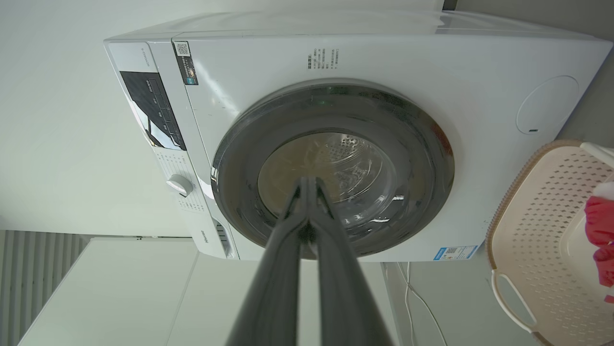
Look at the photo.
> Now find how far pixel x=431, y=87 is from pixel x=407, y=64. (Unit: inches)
Looks like 2.4in.
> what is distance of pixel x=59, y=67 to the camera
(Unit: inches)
Its depth is about 41.5in.
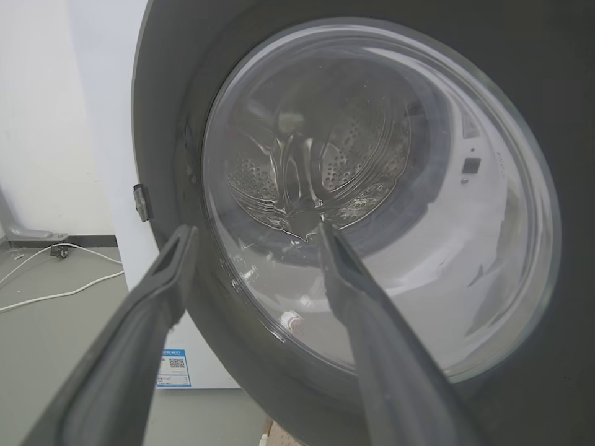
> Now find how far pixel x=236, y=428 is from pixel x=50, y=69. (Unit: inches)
Looks like 40.9in.
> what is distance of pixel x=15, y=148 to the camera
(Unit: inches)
Its depth is about 33.7in.
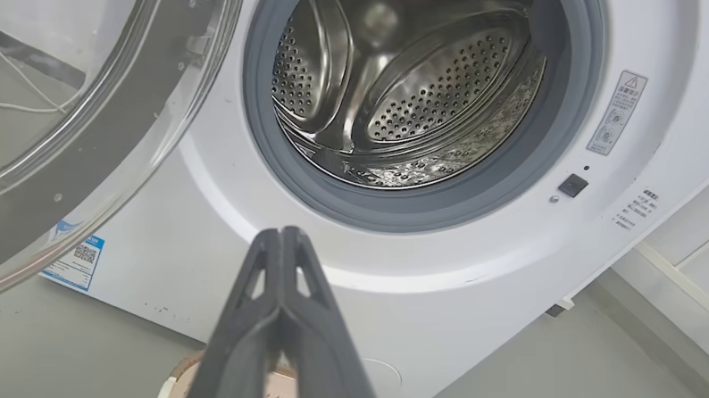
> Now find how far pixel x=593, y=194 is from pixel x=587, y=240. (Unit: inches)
Looks like 2.1in.
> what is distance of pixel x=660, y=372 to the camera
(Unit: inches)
Its depth is about 58.6in.
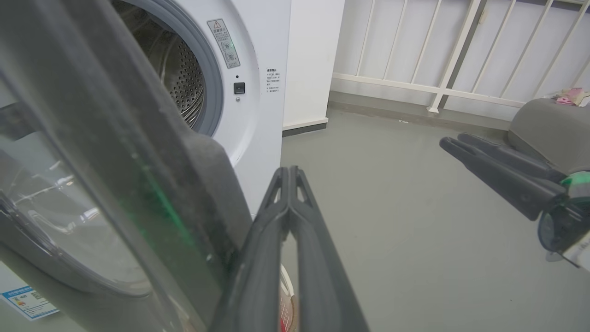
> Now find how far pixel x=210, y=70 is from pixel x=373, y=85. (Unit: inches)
Looks like 63.8in.
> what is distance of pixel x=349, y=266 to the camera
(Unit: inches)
Its depth is about 25.8in.
